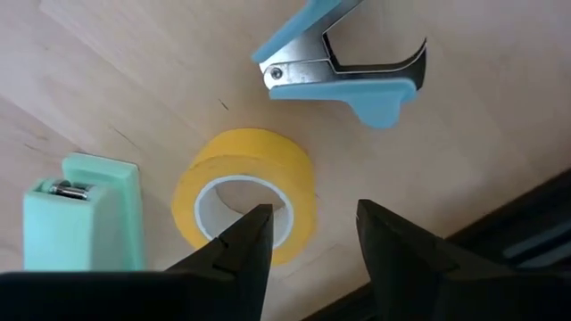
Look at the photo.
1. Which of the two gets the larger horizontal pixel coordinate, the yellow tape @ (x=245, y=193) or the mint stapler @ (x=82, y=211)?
The yellow tape
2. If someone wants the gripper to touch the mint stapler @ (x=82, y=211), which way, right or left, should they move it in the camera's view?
Left
